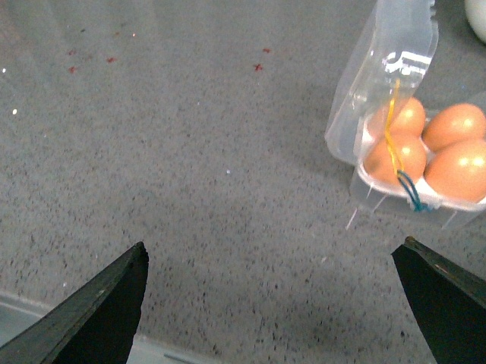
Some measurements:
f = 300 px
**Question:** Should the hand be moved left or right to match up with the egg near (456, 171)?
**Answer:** Right, that's it.

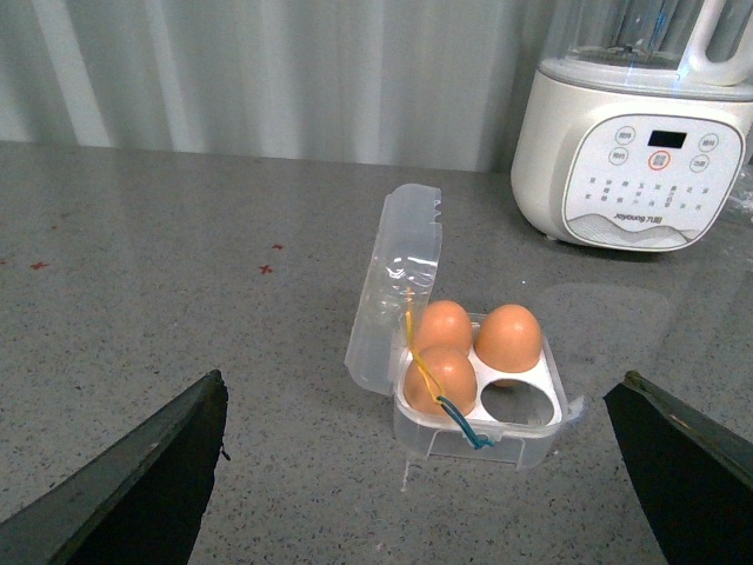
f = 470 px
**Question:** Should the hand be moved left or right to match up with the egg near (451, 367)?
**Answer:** Right, that's it.

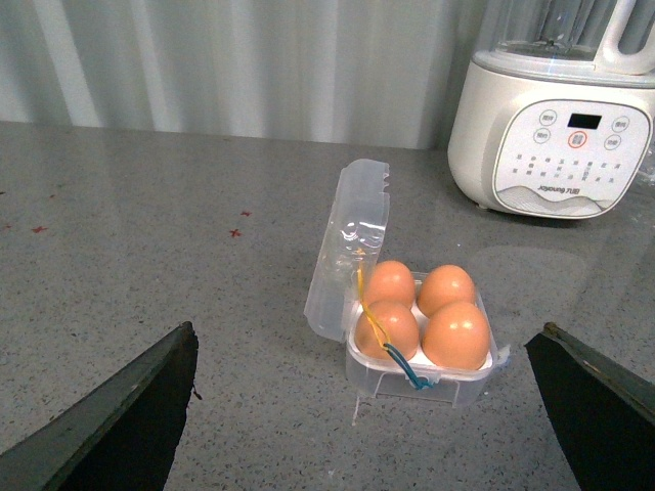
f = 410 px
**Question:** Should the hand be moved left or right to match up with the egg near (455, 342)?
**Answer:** Right, that's it.

